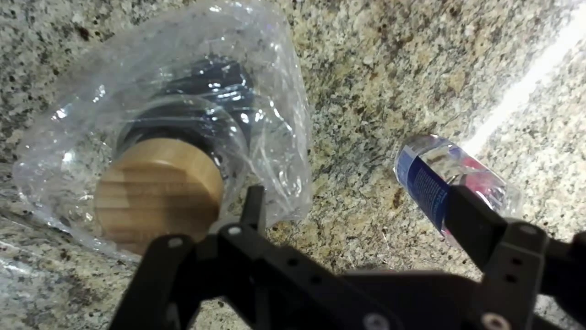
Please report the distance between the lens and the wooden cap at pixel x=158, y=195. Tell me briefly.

From the viewpoint of this photo, the wooden cap at pixel x=158, y=195 is 5.3in away.

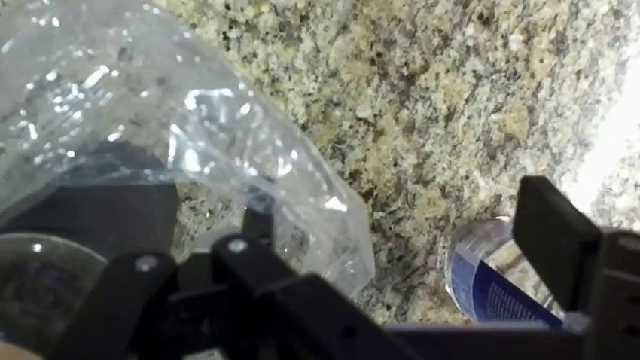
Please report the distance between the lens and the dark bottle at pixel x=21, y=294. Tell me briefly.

From the viewpoint of this photo, the dark bottle at pixel x=21, y=294 is 5.3in away.

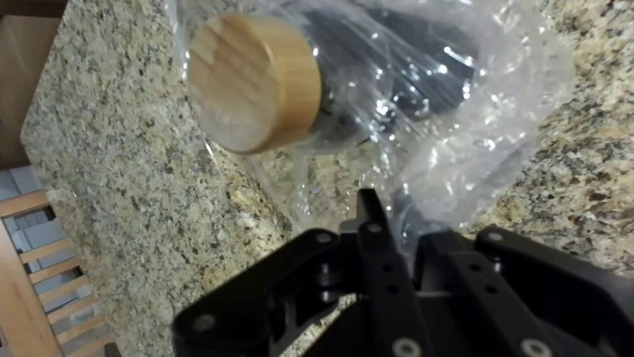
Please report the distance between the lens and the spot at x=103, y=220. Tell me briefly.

From the viewpoint of this photo, the spot at x=103, y=220 is 19.9in away.

